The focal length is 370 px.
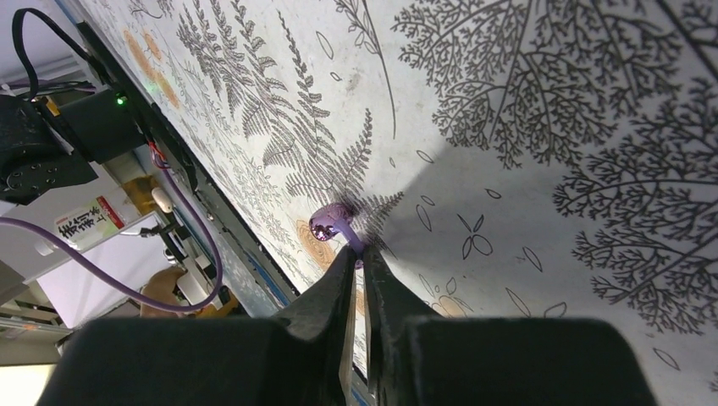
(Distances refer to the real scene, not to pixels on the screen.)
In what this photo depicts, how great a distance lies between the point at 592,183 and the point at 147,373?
0.07 m

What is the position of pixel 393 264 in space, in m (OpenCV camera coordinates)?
(0.013, 0.024, 0.151)

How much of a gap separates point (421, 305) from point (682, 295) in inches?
1.96

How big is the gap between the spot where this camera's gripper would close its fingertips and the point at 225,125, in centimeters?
12.4

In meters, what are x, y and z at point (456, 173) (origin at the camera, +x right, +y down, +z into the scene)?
(0.024, -0.009, 0.095)

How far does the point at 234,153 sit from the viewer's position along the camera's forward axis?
9.18 inches

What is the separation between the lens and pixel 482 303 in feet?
0.39

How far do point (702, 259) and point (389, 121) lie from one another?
0.241ft

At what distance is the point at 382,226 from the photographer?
0.459 ft

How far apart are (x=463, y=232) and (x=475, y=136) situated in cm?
3.2

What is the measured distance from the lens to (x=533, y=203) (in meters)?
0.08

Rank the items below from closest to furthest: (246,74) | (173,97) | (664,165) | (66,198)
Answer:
(664,165) → (246,74) → (173,97) → (66,198)

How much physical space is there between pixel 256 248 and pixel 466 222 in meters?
0.28

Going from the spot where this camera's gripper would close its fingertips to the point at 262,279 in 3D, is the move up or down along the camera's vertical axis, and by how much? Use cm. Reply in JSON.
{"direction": "down", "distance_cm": 6.0}

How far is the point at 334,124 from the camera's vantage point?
12.6 cm

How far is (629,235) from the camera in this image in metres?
0.07

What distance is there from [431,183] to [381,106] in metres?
0.03

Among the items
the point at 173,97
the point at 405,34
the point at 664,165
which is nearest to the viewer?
the point at 664,165

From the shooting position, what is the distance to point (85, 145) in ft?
1.17

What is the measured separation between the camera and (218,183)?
0.32 m

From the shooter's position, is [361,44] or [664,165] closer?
[664,165]

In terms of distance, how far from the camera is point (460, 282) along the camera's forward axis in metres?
0.12

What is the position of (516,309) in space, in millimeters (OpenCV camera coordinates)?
(45, 30, 107)

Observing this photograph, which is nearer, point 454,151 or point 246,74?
point 454,151

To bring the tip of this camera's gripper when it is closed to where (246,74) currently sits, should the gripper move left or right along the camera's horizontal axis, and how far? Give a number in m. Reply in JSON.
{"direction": "left", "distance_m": 0.048}

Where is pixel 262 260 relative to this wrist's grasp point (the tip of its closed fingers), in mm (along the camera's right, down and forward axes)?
(-96, 33, 208)

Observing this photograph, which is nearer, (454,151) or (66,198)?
(454,151)
